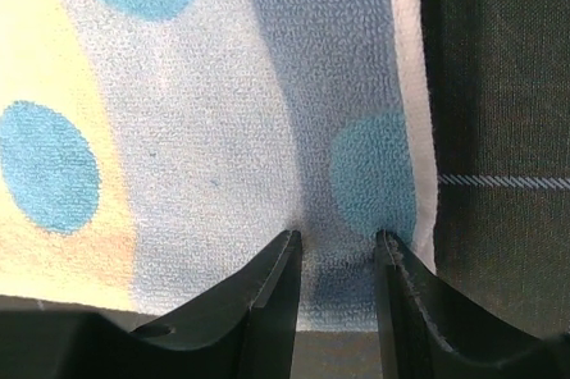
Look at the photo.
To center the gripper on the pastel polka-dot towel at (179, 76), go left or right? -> Going by the photo, left.
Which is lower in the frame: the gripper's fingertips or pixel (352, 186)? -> In the frame, the gripper's fingertips appear lower than pixel (352, 186).
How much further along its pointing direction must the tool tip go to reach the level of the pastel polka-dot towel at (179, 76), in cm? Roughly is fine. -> The pastel polka-dot towel at (179, 76): 3cm.
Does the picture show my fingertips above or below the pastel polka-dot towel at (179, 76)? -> In the picture, the fingertips are below the pastel polka-dot towel at (179, 76).
